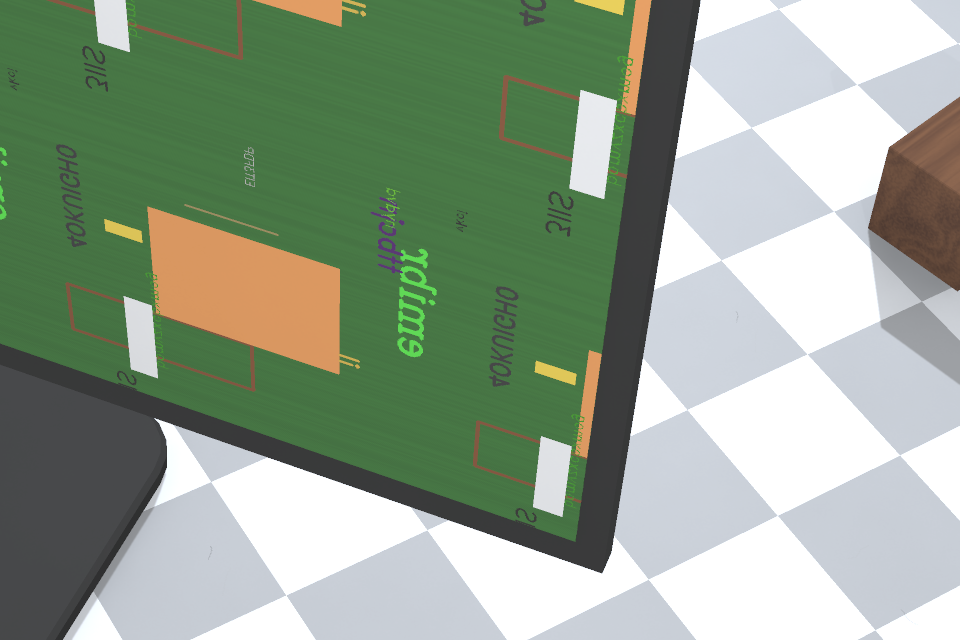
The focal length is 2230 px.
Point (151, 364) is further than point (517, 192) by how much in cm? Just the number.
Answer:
10.6
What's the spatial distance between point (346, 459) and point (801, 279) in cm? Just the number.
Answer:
30.8
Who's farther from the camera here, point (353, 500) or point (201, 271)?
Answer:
point (353, 500)
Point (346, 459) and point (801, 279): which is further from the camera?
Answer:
point (801, 279)
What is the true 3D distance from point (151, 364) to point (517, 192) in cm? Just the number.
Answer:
15.5
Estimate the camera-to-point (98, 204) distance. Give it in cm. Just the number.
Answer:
60.2
